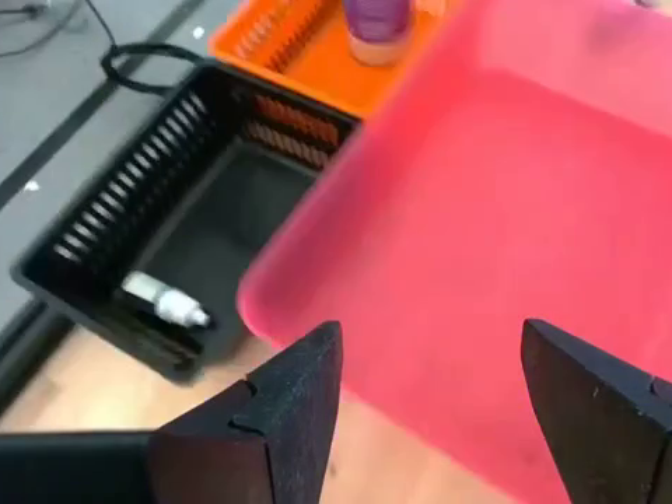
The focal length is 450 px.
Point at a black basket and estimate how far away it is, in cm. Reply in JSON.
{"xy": [177, 214], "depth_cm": 27.4}
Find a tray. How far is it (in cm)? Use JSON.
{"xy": [559, 188], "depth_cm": 27.6}
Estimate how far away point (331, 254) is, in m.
0.25
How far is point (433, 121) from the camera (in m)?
0.29
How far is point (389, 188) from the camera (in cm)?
27.4
